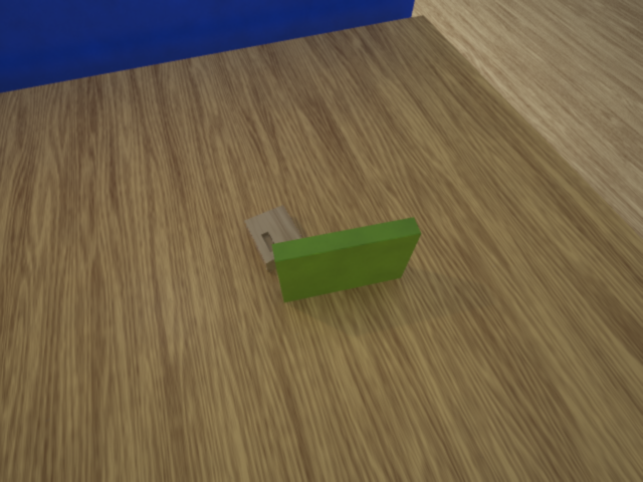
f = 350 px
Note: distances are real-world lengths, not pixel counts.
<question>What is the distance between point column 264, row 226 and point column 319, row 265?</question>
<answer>4.7 in</answer>
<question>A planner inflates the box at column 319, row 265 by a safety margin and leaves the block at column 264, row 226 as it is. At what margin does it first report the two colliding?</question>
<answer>1.0 in</answer>
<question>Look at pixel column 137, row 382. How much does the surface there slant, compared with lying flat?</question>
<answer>0°</answer>
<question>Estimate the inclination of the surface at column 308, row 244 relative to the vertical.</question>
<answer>90°</answer>
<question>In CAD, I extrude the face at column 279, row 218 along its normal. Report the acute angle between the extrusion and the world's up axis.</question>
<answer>0°</answer>
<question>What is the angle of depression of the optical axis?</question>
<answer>58°</answer>
